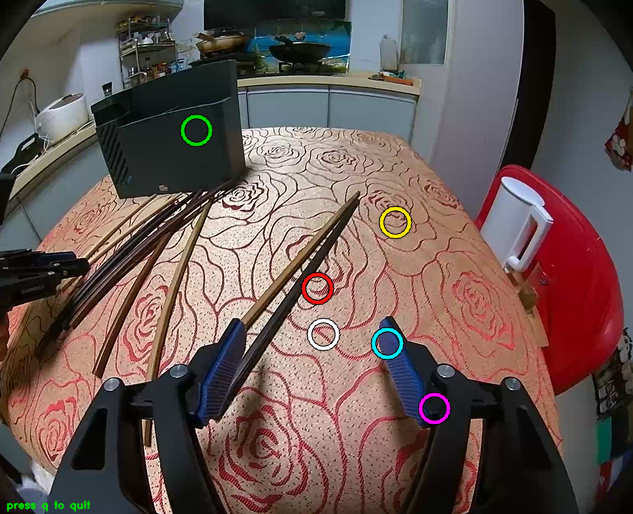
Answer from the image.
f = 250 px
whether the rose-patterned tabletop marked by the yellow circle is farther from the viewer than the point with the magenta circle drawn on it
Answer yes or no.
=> yes
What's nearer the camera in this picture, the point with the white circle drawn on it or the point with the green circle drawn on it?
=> point with the white circle drawn on it
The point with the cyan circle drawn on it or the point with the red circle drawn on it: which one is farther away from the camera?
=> point with the red circle drawn on it
